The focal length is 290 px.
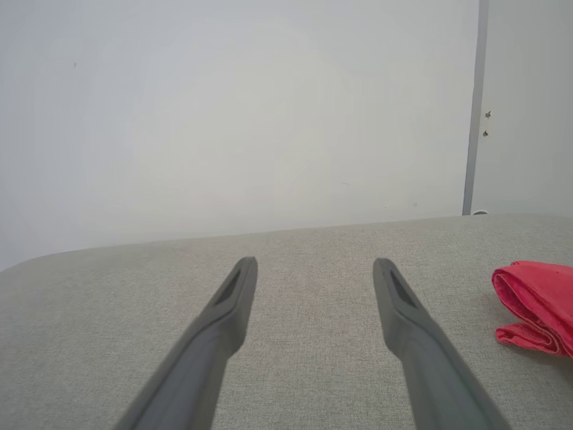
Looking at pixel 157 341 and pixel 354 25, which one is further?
pixel 354 25

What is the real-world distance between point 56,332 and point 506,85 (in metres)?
0.84

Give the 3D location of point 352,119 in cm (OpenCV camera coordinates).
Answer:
(13.5, -19.4, 58.9)

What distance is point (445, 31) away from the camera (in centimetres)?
49.8

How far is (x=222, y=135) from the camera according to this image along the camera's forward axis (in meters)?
0.65

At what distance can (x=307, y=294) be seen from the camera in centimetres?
33.1

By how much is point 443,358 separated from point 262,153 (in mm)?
614

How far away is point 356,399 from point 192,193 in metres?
0.59

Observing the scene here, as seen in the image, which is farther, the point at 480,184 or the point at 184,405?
the point at 480,184

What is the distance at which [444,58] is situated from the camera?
51.6cm

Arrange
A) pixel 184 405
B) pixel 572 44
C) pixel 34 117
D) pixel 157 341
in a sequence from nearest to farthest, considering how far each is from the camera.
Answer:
pixel 184 405 → pixel 157 341 → pixel 572 44 → pixel 34 117

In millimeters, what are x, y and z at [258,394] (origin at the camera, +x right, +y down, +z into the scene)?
(-23, 146, 241)

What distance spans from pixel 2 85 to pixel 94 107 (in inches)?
8.14

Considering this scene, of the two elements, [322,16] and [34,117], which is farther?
[34,117]

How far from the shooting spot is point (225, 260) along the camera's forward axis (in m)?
0.44

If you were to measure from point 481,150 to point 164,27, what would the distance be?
691mm

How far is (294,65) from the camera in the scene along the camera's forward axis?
56.6 centimetres

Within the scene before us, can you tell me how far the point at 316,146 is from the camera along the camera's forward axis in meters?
0.62

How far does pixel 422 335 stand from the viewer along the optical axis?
0.234ft

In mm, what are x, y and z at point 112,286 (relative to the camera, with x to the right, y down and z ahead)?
(-243, 101, 431)

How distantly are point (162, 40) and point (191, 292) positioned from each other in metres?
0.48

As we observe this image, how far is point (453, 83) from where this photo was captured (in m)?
0.53

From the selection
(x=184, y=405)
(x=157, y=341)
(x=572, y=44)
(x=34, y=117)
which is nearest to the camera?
(x=184, y=405)
